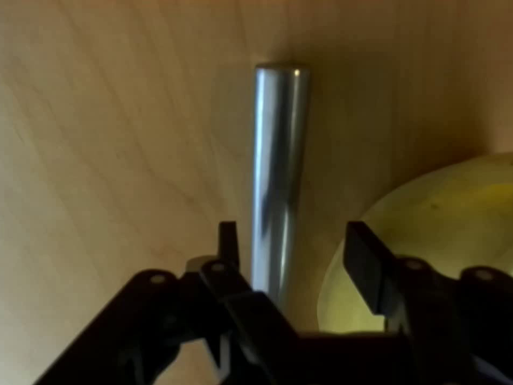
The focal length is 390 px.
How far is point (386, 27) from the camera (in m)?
0.148
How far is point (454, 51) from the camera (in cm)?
15.0
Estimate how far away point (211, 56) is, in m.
0.159
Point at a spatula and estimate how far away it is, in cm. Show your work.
Pixel: (277, 183)
Endpoints: (253, 184), (299, 186)
Size in the image = √((299 − 253)² + (186 − 184)²) = 46 px
Physical size ≈ 2.0 cm
Distance from the camera = focal length × physical size ÷ size in the image = 390 × 2.0 ÷ 46 = 17.0 cm
